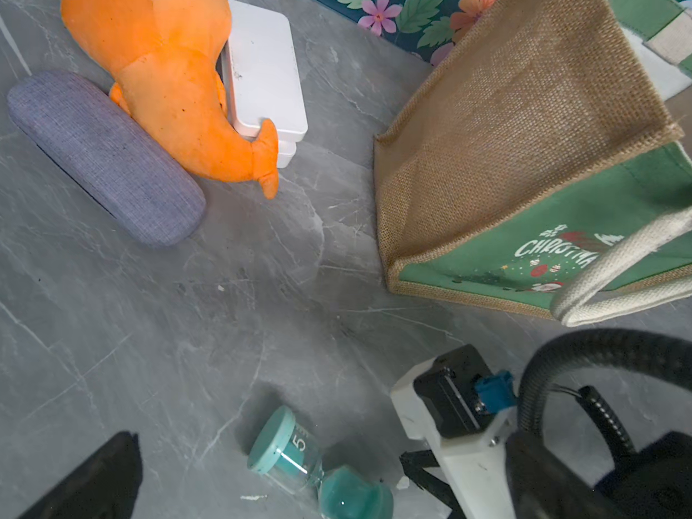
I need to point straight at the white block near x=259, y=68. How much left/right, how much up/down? left: 63 mm, up: 64 mm
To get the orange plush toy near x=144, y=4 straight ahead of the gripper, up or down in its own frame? up
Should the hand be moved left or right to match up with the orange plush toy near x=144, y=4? left
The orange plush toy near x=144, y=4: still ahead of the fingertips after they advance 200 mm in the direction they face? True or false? true
